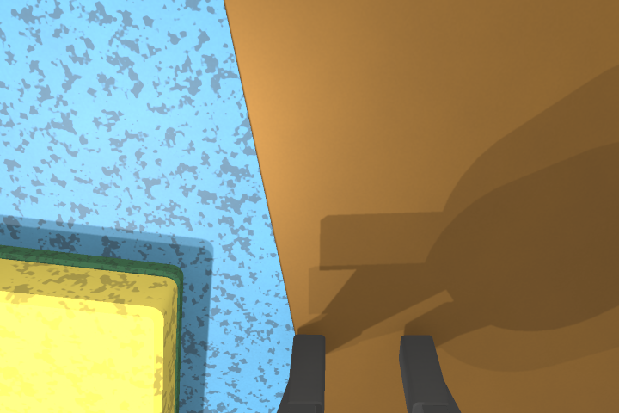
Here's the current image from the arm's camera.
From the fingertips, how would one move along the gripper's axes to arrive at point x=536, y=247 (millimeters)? 55 mm to the right, 36 mm up, 8 mm forward
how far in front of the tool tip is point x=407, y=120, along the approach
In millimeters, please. 8 mm
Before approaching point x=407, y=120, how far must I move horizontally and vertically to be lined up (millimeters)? 10 mm to the right, 77 mm up
